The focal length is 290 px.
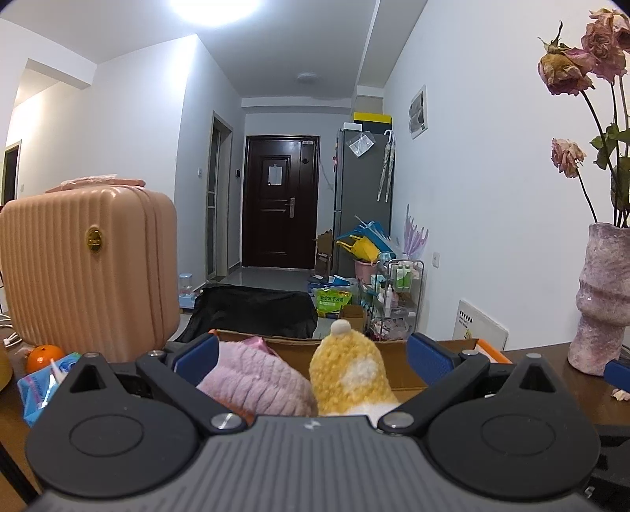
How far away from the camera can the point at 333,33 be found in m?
2.22

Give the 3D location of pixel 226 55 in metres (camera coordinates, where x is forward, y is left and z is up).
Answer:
(2.624, 0.992, 2.347)

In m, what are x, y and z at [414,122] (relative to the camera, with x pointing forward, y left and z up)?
(1.969, -0.761, 1.067)

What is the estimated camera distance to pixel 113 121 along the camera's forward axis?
7.183 ft

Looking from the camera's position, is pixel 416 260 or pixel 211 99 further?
pixel 211 99

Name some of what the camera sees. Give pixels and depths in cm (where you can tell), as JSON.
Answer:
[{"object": "white pompom", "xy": [340, 327], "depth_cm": 19.3}, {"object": "cardboard box", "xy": [398, 368], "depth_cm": 32.6}, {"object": "pink ribbed suitcase", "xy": [87, 276], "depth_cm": 26.5}, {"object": "tissue pack", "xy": [43, 384]}]

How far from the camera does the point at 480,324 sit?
107.1 cm

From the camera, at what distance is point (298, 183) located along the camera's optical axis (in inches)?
177.03

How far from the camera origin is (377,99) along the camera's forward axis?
3172 millimetres

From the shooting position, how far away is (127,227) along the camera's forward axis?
270mm

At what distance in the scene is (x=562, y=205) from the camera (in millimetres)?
618

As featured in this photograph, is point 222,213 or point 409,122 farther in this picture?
point 222,213

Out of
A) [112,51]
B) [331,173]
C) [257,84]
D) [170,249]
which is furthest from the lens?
[331,173]

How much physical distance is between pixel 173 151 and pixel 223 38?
52.71 inches

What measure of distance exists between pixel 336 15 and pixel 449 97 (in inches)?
57.24

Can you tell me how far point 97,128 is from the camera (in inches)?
86.32

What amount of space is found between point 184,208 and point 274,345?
264.3cm

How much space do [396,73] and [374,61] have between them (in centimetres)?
26.8
